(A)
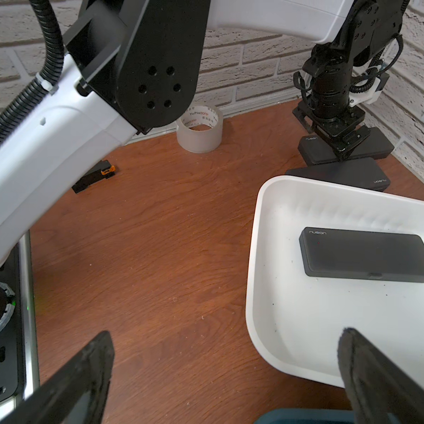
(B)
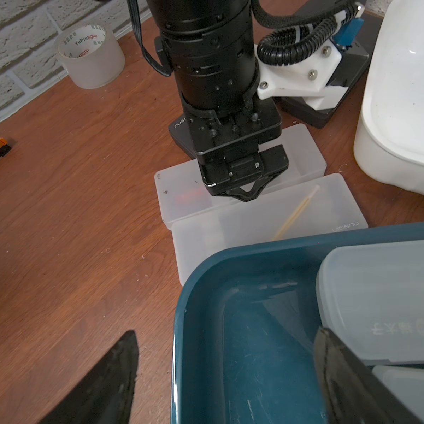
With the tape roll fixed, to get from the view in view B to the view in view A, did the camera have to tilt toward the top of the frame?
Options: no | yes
yes
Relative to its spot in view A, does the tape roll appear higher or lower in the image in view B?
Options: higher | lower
higher
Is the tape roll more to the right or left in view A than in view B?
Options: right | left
right
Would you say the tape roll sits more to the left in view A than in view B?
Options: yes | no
no
